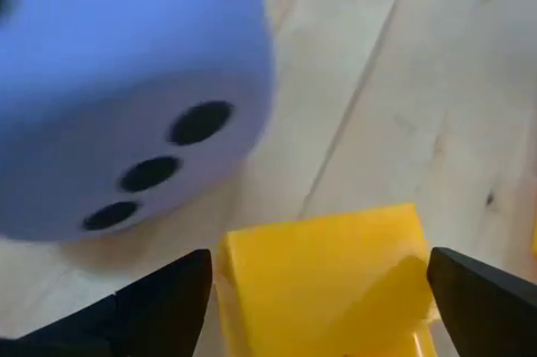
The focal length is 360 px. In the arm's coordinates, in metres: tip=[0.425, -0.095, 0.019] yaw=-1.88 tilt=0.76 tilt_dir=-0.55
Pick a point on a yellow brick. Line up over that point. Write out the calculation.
Yellow brick: at (324, 294)
Where the gripper would land: (326, 265)
Gap right in the picture ≈ -0.003 m
Gap up in the picture ≈ -0.009 m
Picture right, in the arm's axes = (cos(yaw), sin(yaw)) = (cos(-1.88), sin(-1.88)) = (-0.304, -0.953)
Picture up, in the arm's axes = (-sin(yaw), cos(yaw)) = (0.953, -0.304)
Move = gap right × picture right + gap up × picture up = -0.003 × (-0.304, -0.953) + (-0.009) × (0.953, -0.304) = (-0.008, 0.006) m
New position = tip + move = (0.425, -0.095) + (-0.008, 0.006) = (0.417, -0.089) m
Distance to move = √((-0.008)² + 0.006²) = 0.010 m
Lined up to begin with (within 0.02 m)? 0.010 < 0.02, so yes
